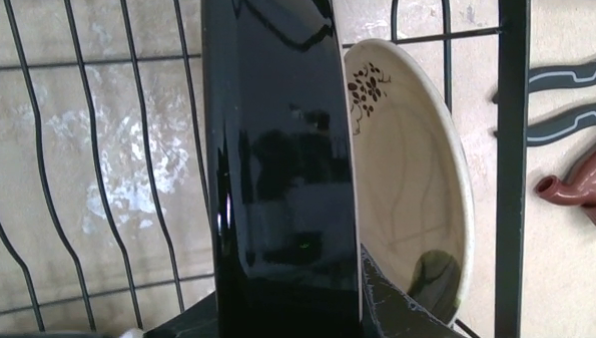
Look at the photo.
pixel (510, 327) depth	6.5 inches
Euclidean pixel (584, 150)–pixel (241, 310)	14.1 inches
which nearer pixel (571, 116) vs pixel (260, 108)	pixel (260, 108)
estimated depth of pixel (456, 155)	6.1 inches
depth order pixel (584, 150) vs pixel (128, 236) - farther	pixel (584, 150)
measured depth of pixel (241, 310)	2.5 inches
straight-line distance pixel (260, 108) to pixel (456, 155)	4.3 inches
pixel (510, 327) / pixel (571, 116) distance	8.4 inches
